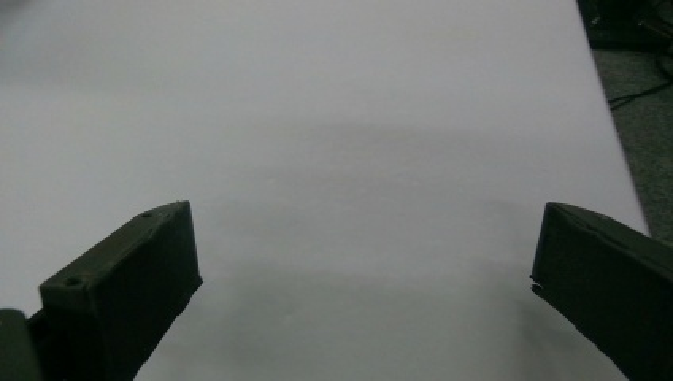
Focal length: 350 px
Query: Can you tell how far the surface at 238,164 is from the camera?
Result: 0.141 m.
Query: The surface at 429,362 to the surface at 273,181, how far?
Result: 0.083 m.
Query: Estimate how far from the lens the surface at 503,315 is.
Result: 0.110 m.
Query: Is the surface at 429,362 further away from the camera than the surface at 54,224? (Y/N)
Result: N.
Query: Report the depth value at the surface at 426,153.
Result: 0.142 m.
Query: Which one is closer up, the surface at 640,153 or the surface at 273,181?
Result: The surface at 273,181.
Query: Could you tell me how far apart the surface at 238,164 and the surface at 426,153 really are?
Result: 0.077 m.
